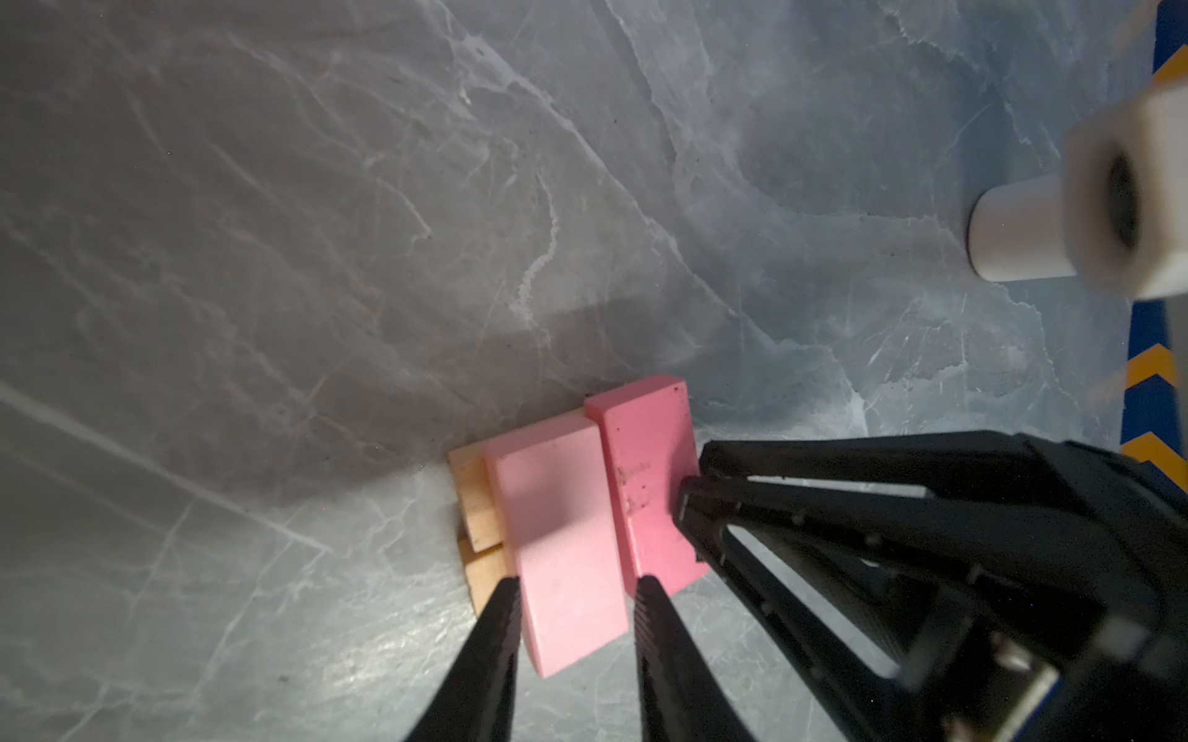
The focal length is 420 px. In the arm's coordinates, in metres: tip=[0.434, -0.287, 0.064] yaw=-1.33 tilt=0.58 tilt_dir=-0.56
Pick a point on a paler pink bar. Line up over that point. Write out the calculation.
Paler pink bar: at (546, 467)
Where the gripper would land: (546, 564)
Offset right in the image ≈ 0.000 m
Offset up in the image ≈ 0.025 m
Image right, in the arm's axes = (cos(yaw), sin(yaw)) = (cos(-1.33), sin(-1.33)) = (0.238, -0.971)
Image up, in the arm's axes = (-sin(yaw), cos(yaw)) = (0.971, 0.238)
Move = offset right × image right + offset up × image up = 0.000 × (0.238, -0.971) + 0.025 × (0.971, 0.238) = (0.024, 0.006) m
Goal = tip + move = (0.434, -0.287) + (0.024, 0.006) = (0.458, -0.281) m
Distance to move = √(0.024² + 0.006²) = 0.025 m
Lined up already (within 0.02 m)? 0.025 ≥ 0.02, so no
